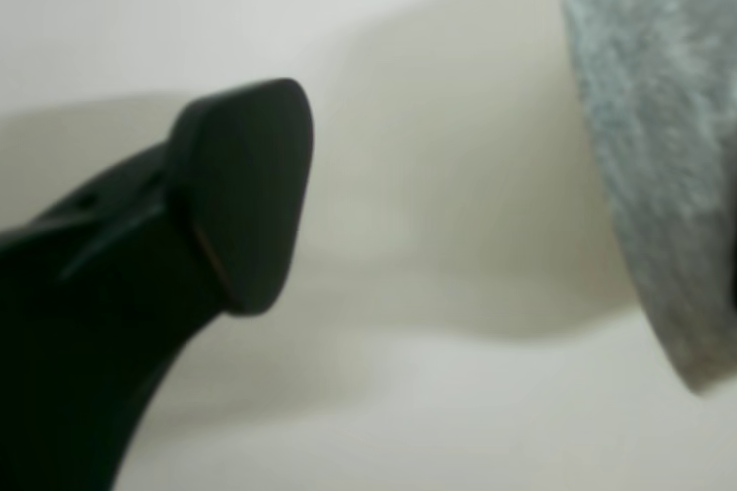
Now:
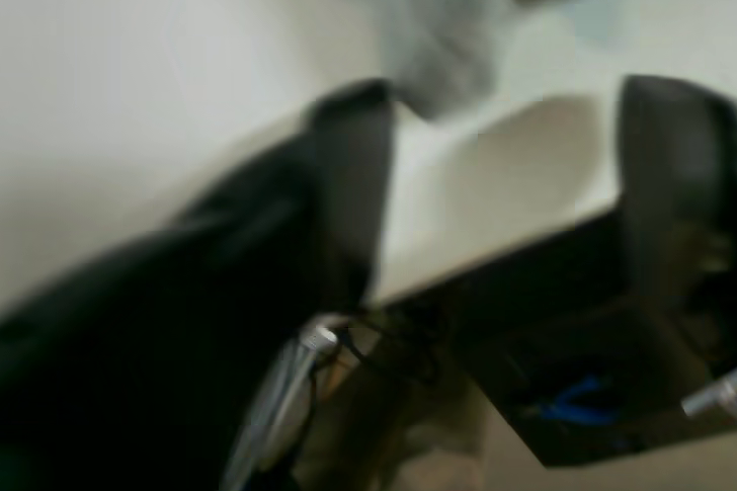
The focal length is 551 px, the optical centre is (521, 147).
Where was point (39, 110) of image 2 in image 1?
[333, 458]
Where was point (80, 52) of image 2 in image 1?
[410, 432]
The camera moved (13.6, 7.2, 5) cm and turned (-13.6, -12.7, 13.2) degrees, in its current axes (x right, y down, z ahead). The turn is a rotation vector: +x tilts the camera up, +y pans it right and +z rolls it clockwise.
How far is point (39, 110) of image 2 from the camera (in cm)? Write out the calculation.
In image 1: (333, 458)
Lens distortion: small
With the camera's turn undone = (333, 458) rotated by (13.6, 12.7, -13.2) degrees = (524, 313)
Parallax in x = 524 - 39 = 485 px
Pixels from centre = 524 - 521 = 3 px
Depth = (focal length * move right - pixels from centre * move ahead) / parallax = (551 * 13.6 - 3 * 5) / 485 = (7493.6 - 15) / 485 = 7478.6 / 485 = 15.4 cm
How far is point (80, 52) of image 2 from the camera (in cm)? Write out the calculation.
In image 1: (410, 432)
Lens distortion: small
With the camera's turn undone = (410, 432) rotated by (13.6, 12.7, -13.2) degrees = (584, 283)
Parallax in x = 584 - 80 = 504 px
Pixels from centre = 584 - 521 = 63 px
Depth = (focal length * move right - pixels from centre * move ahead) / parallax = (551 * 13.6 - 63 * 5) / 504 = (7493.6 - 315) / 504 = 7178.6 / 504 = 14.2 cm
